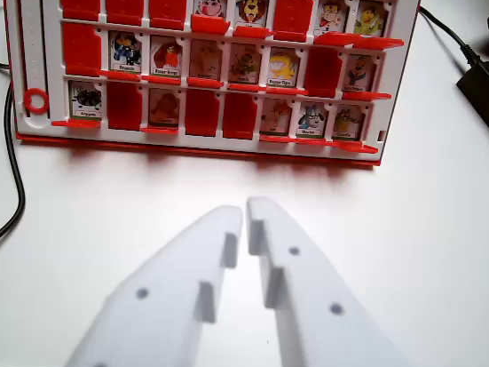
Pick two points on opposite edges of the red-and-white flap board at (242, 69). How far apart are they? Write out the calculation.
Real span ≈ 30.5 cm
Edge pixels: (12, 69), (403, 69)
Apparent span = 403 - 12 = 391 px
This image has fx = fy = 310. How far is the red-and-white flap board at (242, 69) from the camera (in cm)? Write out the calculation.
Distance = focal length × real span / apparent span = 310 × 30.5 / 391 = 24.2 cm
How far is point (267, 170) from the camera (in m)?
0.268
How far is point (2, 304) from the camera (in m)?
0.199
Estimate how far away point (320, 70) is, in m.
0.245
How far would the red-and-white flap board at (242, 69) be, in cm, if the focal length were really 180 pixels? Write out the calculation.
Distance = focal length × real span / apparent span = 180 × 30.5 / 391 = 14.0 cm
